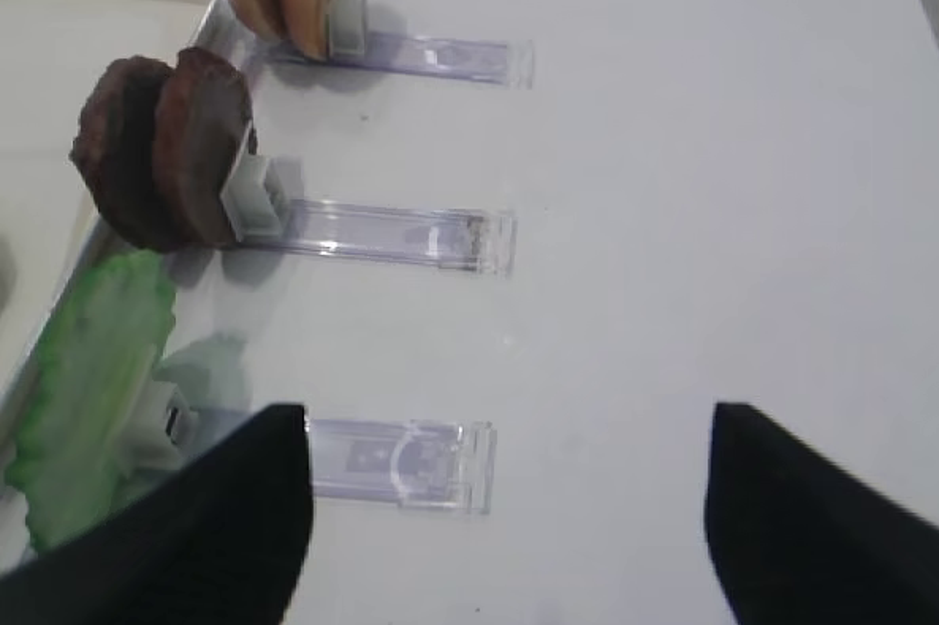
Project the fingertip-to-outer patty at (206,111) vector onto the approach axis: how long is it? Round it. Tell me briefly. 25 cm ahead.
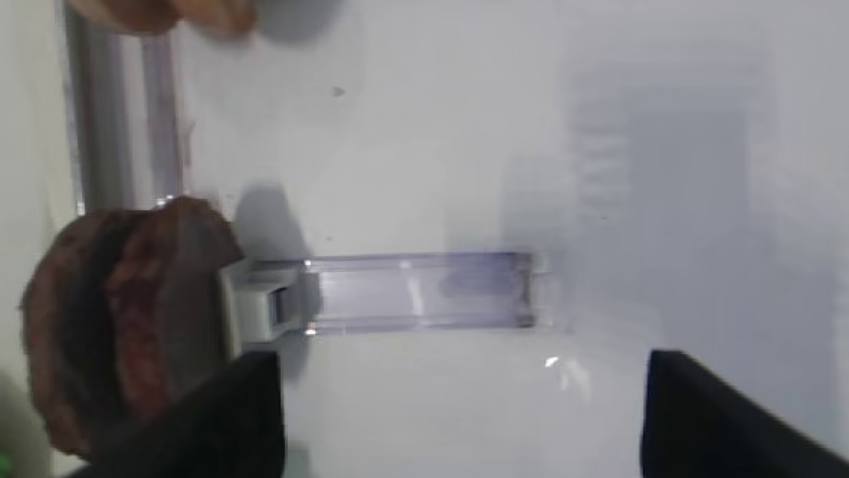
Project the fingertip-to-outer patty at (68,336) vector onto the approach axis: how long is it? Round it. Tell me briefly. 10 cm ahead.
